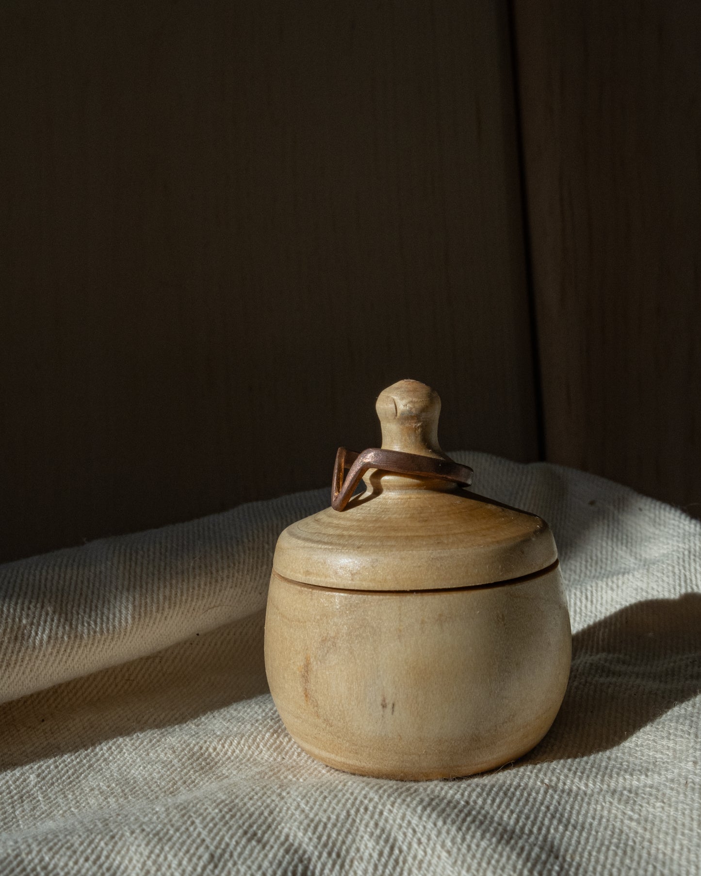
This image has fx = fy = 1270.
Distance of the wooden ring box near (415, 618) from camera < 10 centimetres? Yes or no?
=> no
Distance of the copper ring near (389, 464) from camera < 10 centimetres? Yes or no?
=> no
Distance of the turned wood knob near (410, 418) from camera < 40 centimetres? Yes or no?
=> yes
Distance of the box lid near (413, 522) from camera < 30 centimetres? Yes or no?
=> yes
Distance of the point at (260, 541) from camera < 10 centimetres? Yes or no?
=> no
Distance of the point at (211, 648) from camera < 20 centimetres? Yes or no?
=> no
